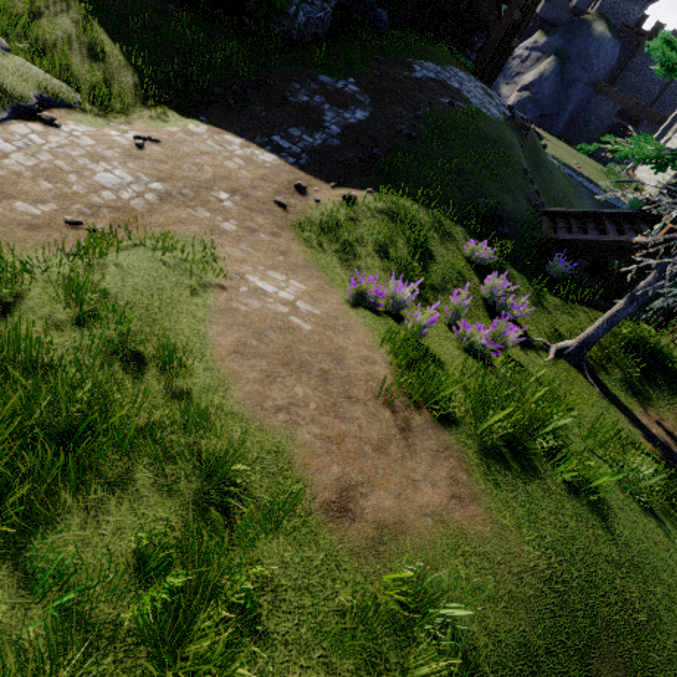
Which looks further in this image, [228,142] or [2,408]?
[228,142]

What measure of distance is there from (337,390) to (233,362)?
1.23 m

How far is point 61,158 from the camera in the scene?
8073 mm

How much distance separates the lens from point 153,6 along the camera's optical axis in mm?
13523

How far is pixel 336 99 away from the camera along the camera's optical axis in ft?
44.4

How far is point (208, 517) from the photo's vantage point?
12.0 feet

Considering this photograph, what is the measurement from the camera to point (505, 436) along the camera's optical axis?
5.98 metres

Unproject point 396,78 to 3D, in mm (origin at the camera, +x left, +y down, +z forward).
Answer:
(-1777, -8233, 15294)

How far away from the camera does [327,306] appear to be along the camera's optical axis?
7157mm

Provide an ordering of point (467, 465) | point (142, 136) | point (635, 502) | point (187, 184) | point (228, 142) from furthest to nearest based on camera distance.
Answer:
1. point (228, 142)
2. point (142, 136)
3. point (187, 184)
4. point (635, 502)
5. point (467, 465)

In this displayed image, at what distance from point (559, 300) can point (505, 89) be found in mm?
50472

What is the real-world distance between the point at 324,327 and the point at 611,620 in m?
4.51

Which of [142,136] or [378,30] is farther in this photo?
[378,30]

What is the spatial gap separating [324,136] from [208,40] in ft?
16.4

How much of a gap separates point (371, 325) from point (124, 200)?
4824 millimetres

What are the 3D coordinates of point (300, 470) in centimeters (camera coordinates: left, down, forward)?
(36, 121, 427)

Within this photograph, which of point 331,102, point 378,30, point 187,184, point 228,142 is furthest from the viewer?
point 378,30

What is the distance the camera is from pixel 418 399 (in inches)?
232

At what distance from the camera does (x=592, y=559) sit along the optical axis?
522cm

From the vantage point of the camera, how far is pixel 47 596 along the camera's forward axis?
9.11 feet

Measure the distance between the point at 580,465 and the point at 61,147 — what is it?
9.82 meters

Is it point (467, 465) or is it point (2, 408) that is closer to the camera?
point (2, 408)

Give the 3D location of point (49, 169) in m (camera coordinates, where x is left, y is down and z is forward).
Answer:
(4.94, -2.86, 7.71)
